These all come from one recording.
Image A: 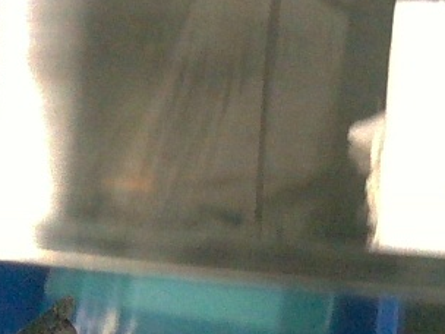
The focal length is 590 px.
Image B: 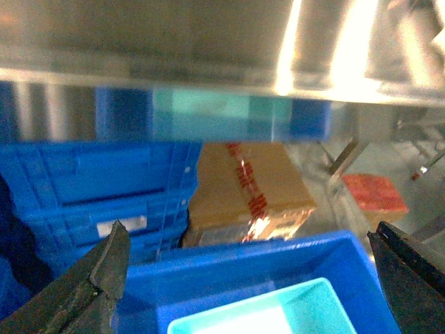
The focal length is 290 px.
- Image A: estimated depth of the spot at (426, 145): 26.6 cm
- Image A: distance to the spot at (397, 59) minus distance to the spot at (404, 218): 8.9 cm
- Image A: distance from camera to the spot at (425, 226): 23.4 cm
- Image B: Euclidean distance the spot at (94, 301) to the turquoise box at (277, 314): 61.4 cm
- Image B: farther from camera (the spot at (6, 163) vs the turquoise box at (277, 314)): The turquoise box at (277, 314)
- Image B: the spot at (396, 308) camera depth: 8.5 cm
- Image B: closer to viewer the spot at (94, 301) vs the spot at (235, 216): The spot at (94, 301)
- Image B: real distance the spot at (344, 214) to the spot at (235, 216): 53.8 cm
